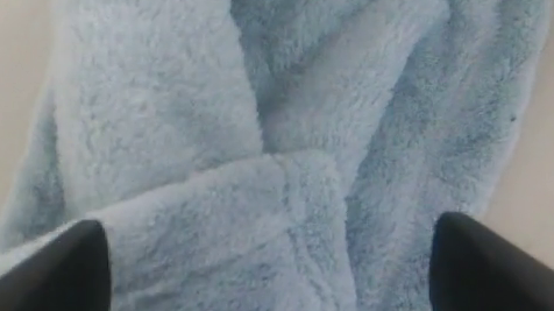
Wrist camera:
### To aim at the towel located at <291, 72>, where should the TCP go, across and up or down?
0.6 cm to the right / 2.1 cm up.

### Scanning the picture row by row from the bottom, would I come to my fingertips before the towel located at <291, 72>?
Yes.

